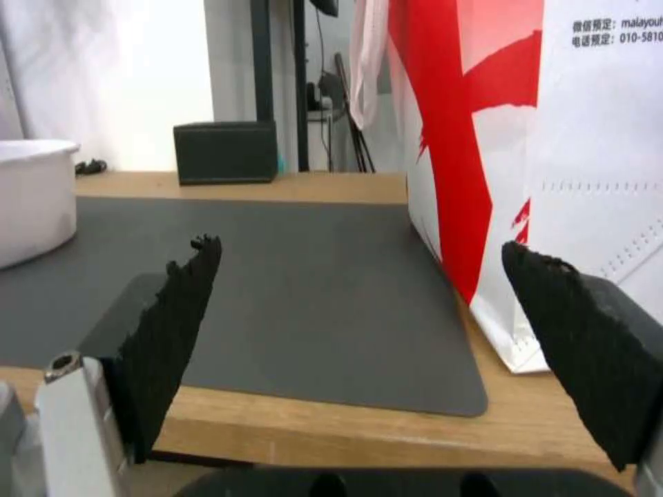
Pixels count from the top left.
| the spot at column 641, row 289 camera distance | 21.7cm |
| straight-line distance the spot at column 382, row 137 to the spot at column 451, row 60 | 289.4cm |
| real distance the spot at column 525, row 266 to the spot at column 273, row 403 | 16.1cm |
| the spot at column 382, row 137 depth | 302.0cm |
